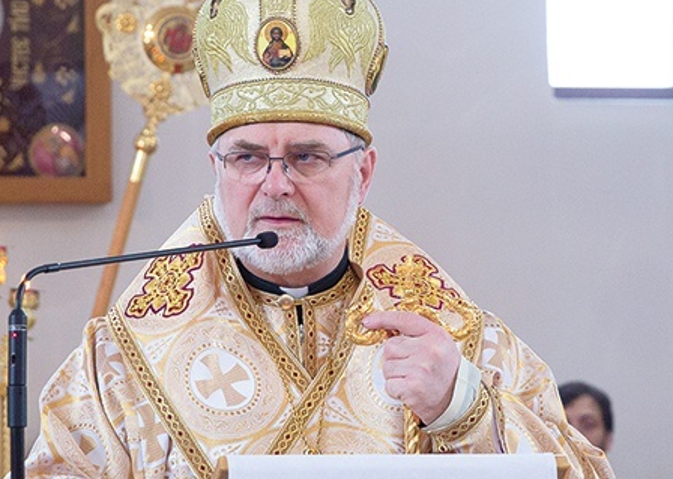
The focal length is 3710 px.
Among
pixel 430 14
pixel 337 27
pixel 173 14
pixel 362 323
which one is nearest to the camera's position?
pixel 362 323

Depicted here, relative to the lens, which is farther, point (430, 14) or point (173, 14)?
point (430, 14)

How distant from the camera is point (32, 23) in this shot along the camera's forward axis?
14.4 meters

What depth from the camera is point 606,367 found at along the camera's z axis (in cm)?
1512

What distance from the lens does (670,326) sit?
15.1 metres

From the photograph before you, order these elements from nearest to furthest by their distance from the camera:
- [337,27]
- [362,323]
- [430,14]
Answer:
[362,323] < [337,27] < [430,14]

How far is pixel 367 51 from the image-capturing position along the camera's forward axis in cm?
822

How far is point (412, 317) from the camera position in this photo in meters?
6.74

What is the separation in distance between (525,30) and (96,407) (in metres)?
7.69

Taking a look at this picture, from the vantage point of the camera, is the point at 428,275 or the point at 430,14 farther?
the point at 430,14

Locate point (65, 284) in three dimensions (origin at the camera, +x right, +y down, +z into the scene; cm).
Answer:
(-105, 17, 1436)

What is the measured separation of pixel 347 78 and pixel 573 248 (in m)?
7.11

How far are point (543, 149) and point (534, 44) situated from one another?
1.41 feet

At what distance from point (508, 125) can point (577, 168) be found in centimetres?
34

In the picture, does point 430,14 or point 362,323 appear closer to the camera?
point 362,323

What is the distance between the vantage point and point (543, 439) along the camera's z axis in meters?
7.37

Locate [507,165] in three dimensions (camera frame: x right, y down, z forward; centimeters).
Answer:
(69, -30, 1504)

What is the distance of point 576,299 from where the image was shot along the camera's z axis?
15085mm

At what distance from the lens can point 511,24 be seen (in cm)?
1504

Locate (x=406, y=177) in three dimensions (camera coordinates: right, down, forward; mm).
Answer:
(281, -247, 14900)

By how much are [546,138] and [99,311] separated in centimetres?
312

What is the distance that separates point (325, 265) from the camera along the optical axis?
7.92m

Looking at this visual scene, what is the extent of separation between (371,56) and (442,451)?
1.48 meters
